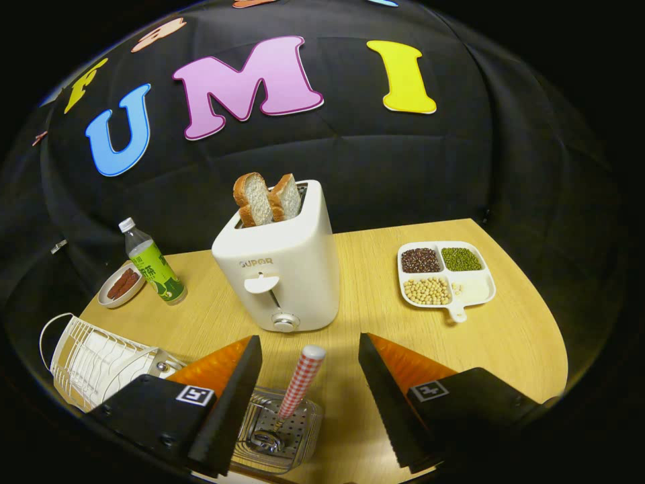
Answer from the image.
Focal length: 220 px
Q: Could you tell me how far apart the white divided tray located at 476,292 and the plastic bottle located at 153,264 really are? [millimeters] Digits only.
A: 538
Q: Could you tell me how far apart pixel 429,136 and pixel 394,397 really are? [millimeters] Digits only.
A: 623
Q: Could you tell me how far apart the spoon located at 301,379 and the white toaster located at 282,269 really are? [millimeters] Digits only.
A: 122
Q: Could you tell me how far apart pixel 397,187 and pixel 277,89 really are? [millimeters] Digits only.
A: 417
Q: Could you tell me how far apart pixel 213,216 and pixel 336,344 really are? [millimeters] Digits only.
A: 491
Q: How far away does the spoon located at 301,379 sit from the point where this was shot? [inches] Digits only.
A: 4.1
